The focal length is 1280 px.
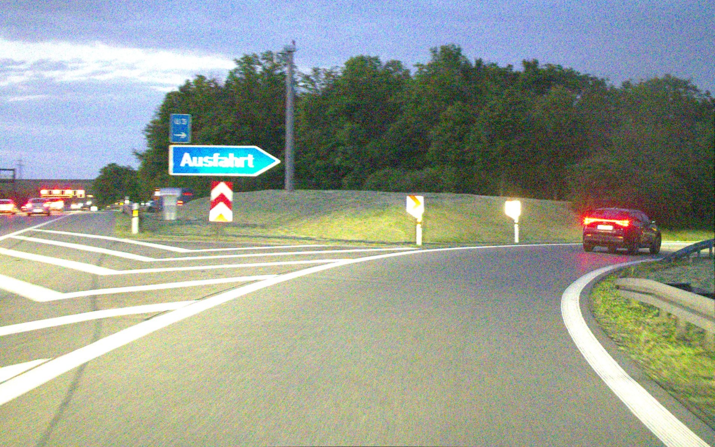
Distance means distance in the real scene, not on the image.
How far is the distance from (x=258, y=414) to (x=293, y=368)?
223 cm

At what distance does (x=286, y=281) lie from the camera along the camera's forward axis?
21134 millimetres

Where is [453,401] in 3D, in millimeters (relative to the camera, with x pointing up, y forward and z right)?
(-1370, 9655, 747)

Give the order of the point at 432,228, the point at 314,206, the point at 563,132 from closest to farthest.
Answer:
the point at 432,228 → the point at 314,206 → the point at 563,132

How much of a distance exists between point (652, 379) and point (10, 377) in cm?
556

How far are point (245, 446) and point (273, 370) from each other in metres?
3.34

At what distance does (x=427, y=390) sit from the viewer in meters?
10.3

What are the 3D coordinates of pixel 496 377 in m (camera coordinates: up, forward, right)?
(-1.37, 11.10, 1.23)

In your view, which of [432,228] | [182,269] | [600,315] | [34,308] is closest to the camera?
[34,308]

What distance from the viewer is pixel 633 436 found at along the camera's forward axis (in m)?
8.55

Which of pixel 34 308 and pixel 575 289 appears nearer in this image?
pixel 34 308

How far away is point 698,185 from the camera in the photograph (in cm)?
7712

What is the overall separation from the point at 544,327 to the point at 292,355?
193 inches

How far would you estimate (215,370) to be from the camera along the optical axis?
420 inches

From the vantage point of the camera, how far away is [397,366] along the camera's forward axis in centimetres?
1158

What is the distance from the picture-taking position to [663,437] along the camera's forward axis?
8609mm

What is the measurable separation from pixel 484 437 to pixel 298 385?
2.33 m

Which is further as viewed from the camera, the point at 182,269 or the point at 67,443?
the point at 182,269

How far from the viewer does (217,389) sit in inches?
384

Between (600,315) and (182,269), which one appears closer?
(600,315)

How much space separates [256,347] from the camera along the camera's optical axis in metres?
12.5

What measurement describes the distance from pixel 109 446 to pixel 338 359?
14.6ft

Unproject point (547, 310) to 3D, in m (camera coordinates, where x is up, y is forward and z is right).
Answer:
(-1.32, 18.58, 2.80)
